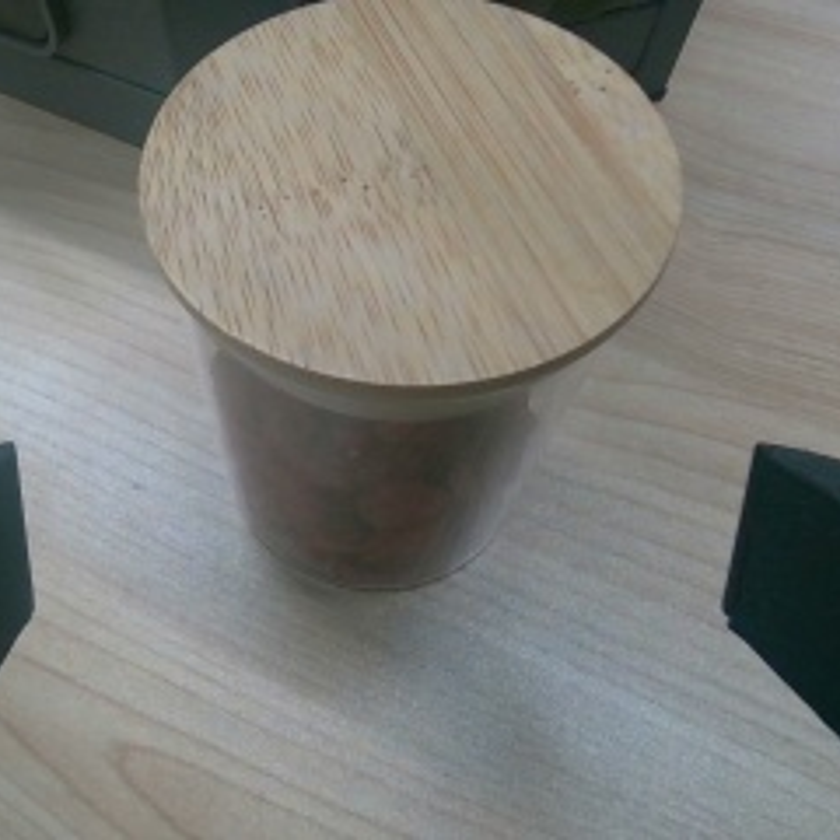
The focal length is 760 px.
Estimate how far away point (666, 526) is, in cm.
16.0
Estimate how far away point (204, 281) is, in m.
0.09
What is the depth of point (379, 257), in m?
0.09
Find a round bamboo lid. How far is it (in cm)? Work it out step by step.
Position in the image: (411, 180)
Opposite edges: (141, 194), (680, 194)
Apparent size = 680 - 141 = 539 px
Actual size ≈ 6.6 cm
Distance = focal length · actual size / apparent size = 760 · 6.6 / 539 = 9.3 cm
